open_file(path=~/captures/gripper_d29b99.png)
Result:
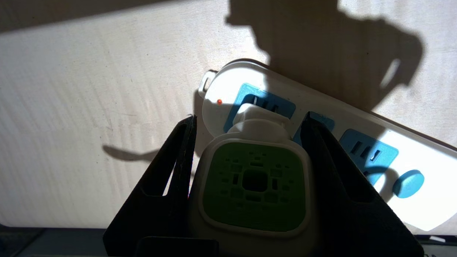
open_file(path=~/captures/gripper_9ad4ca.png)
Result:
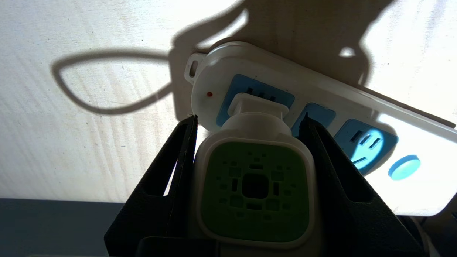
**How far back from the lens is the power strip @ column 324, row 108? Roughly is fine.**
14 centimeters

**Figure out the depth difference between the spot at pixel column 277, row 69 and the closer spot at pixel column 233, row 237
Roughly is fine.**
6 centimeters

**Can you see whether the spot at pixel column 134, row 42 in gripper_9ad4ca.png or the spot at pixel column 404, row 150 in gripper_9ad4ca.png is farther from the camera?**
The spot at pixel column 404, row 150 in gripper_9ad4ca.png

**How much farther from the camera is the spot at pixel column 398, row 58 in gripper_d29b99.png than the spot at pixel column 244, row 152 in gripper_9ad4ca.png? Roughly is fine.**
7 centimeters

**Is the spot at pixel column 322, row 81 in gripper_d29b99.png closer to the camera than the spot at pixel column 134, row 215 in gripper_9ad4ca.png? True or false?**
False

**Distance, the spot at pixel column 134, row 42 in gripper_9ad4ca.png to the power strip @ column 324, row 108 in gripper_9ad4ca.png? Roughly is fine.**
12 centimeters

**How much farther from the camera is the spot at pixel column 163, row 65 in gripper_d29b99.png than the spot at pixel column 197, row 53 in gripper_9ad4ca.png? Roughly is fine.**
3 centimeters

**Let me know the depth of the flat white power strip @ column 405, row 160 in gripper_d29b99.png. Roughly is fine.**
16 centimeters

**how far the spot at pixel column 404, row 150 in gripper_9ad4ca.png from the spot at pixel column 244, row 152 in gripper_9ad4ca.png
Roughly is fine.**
15 centimeters

